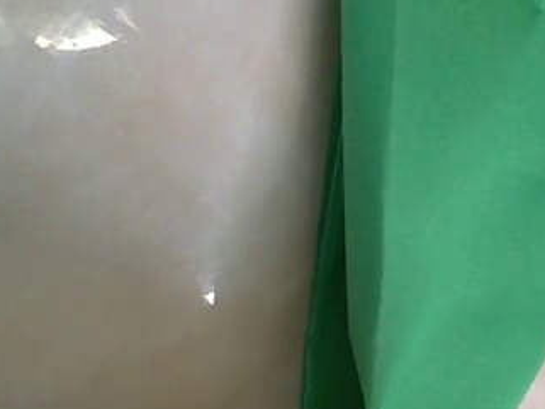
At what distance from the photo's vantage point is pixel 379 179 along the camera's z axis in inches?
3.40

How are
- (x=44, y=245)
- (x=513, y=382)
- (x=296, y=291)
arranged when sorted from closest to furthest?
(x=44, y=245)
(x=296, y=291)
(x=513, y=382)

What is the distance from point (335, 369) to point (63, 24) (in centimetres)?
5.7

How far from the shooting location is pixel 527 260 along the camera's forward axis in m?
0.12

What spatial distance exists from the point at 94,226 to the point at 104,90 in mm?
14

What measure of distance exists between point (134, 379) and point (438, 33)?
6.0 cm

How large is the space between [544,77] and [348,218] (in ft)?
0.15

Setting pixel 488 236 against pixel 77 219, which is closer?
pixel 77 219

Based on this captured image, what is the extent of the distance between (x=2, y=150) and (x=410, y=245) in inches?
2.22

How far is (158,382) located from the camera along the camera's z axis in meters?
0.08

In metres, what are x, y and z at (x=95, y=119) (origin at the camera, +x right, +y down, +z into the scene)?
(-0.017, -0.008, 0.069)

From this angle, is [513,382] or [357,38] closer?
[357,38]

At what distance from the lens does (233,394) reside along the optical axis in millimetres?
87

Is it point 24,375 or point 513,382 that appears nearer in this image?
point 24,375

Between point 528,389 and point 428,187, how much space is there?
2.47 inches

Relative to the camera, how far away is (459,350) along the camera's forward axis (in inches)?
4.35

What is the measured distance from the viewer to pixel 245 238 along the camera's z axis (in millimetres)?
83

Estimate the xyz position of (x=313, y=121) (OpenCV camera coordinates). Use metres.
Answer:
(0.005, -0.010, 0.085)

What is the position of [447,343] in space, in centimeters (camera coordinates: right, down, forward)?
(2.9, 2.3, 10.8)

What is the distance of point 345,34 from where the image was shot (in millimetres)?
82

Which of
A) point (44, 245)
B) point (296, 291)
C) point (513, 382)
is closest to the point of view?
point (44, 245)

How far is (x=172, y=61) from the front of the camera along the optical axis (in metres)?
0.07

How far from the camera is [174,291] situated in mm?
78
